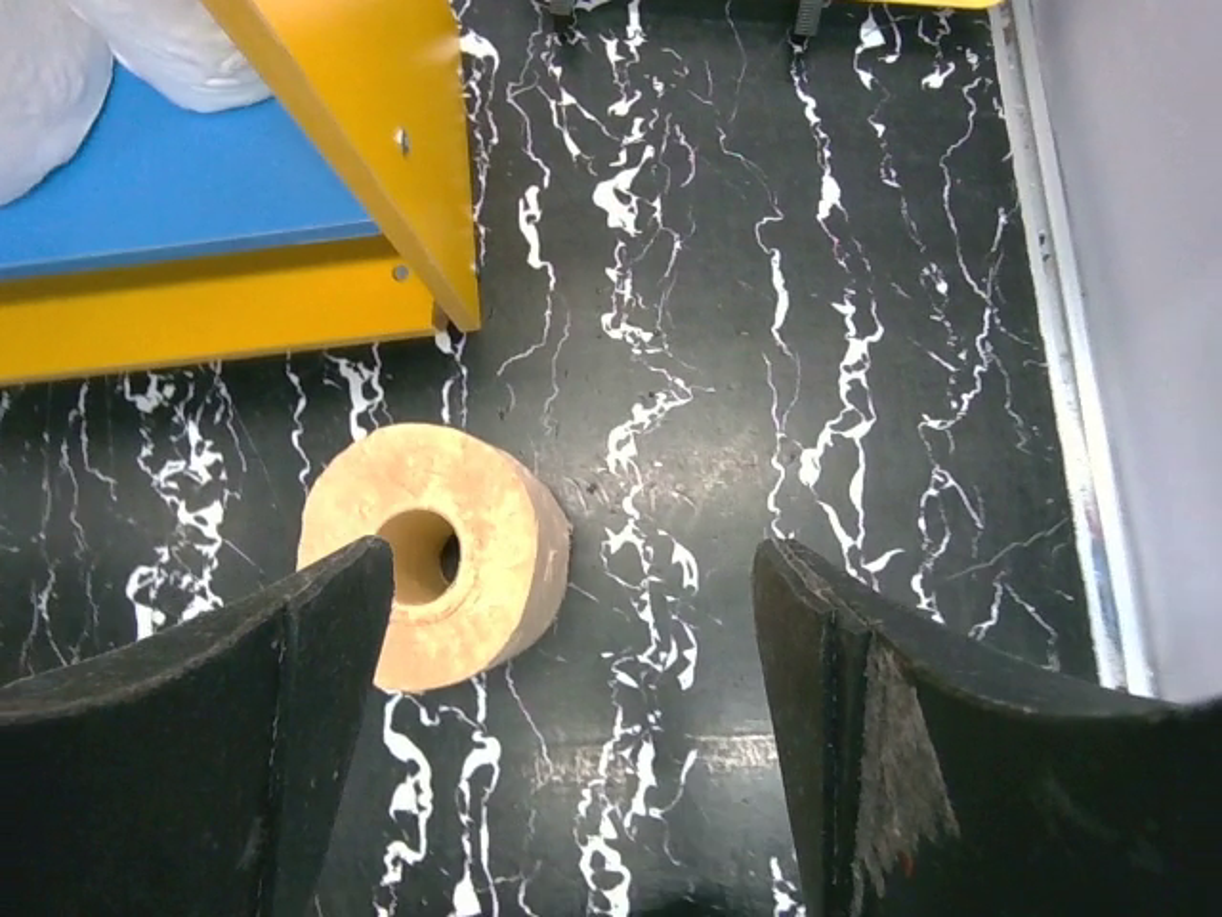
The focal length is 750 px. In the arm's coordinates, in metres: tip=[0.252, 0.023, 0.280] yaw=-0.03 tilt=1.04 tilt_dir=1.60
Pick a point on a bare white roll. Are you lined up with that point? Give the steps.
Bare white roll: pixel (58, 62)
Where the gripper would land if lowered straight down: (633, 573)
Offset right in the image: about -0.212 m
Offset up in the image: about 0.193 m
Image right, in the arm's axes = (cos(yaw), sin(yaw)) = (cos(-0.03), sin(-0.03)) = (1.000, -0.030)
Image up, in the arm's axes = (-sin(yaw), cos(yaw)) = (0.030, 1.000)
Move = offset right * image right + offset up * image up = -0.212 * (1.000, -0.030) + 0.193 * (0.030, 1.000) = (-0.206, 0.199) m
Goal = tip + move = (0.252, 0.023) + (-0.206, 0.199) = (0.046, 0.222) m
Length of the move = sqrt((-0.206)^2 + 0.199^2) = 0.286 m
Lined up (within 0.02 m)? 0.286 >= 0.02, so no
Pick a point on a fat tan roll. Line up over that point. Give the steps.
Fat tan roll: pixel (417, 486)
Where the gripper would land if lowered straight down: (633, 573)
Offset right in the image: about -0.087 m
Offset up in the image: about 0.035 m
Image right, in the arm's axes = (cos(yaw), sin(yaw)) = (cos(-0.03), sin(-0.03)) = (1.000, -0.030)
Image up, in the arm's axes = (-sin(yaw), cos(yaw)) = (0.030, 1.000)
Move = offset right * image right + offset up * image up = -0.087 * (1.000, -0.030) + 0.035 * (0.030, 1.000) = (-0.086, 0.038) m
Goal = tip + move = (0.252, 0.023) + (-0.086, 0.038) = (0.166, 0.061) m
Length of the move = sqrt((-0.086)^2 + 0.038^2) = 0.094 m
Lined up already (within 0.02 m)? 0.094 >= 0.02, so no
